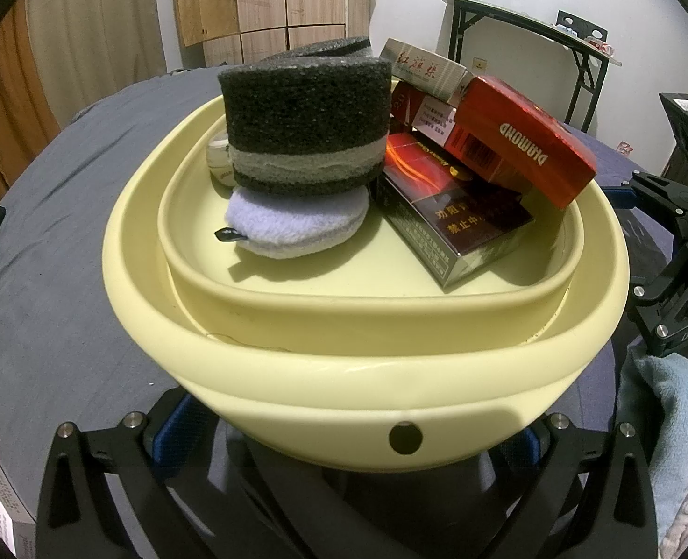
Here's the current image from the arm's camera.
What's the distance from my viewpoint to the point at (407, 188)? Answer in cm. about 11.7 centimetres
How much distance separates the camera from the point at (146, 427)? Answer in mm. about 66 millimetres
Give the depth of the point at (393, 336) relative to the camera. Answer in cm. about 7.7 centimetres
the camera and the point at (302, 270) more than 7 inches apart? no
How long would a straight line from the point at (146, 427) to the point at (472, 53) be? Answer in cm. about 225.4 centimetres
